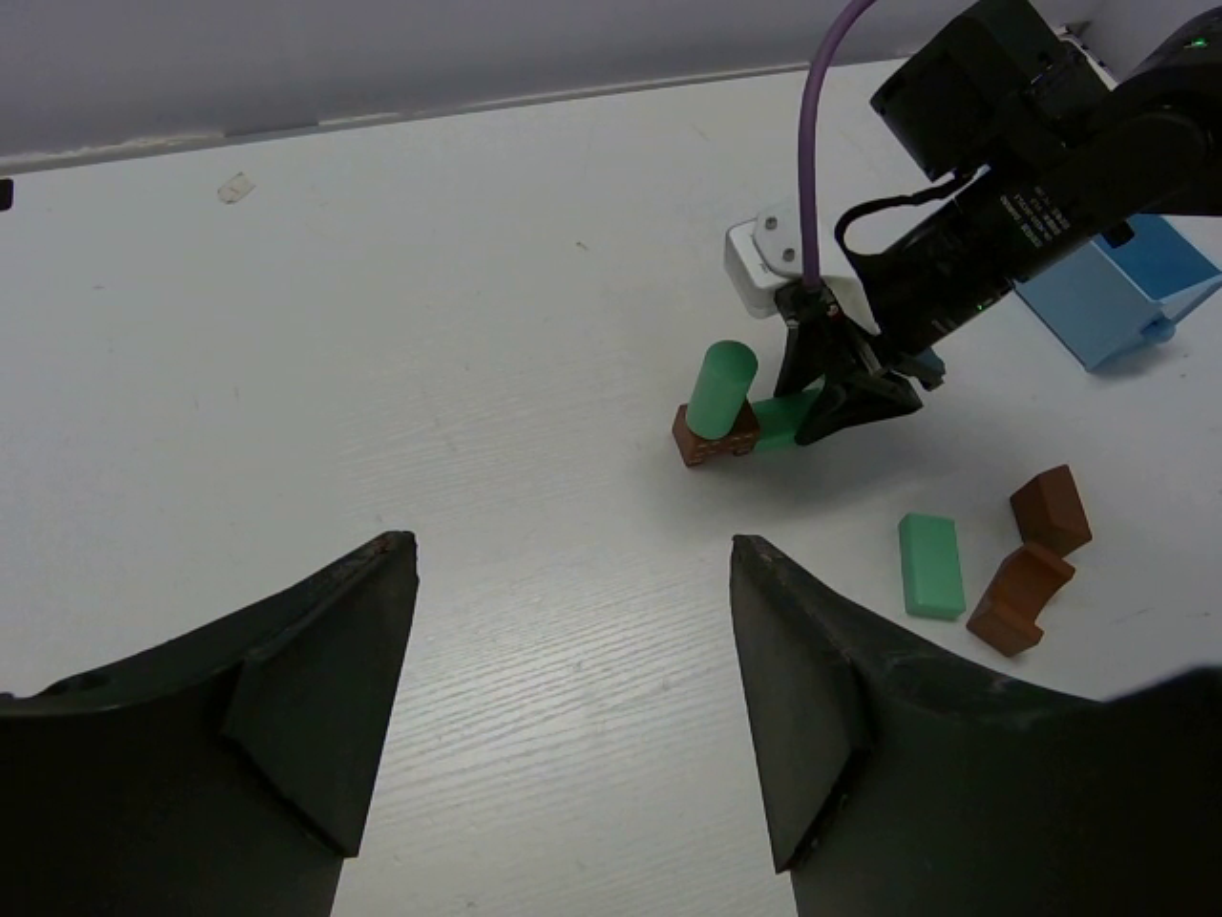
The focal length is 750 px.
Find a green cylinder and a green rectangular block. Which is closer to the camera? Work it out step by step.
Green cylinder: pixel (728, 373), depth ≈ 40.3 cm
Green rectangular block: pixel (927, 535), depth ≈ 45.2 cm
Comparison: 40.3 < 45.2
Closer: green cylinder
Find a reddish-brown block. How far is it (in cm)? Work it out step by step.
Location: (1033, 574)
Edge pixels: (995, 647), (1049, 553)
Size in the image = √((1049 − 995)² + (647 − 553)²) = 108 px
Physical size ≈ 6.4 cm
Distance from the camera = focal length × physical size / size in the image = 750 × 6.4 / 108 = 44.4 cm
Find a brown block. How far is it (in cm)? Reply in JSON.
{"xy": [1051, 511], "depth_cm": 44.7}
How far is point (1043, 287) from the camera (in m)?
0.554
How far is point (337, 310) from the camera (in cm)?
51.4
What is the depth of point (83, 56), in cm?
54.6
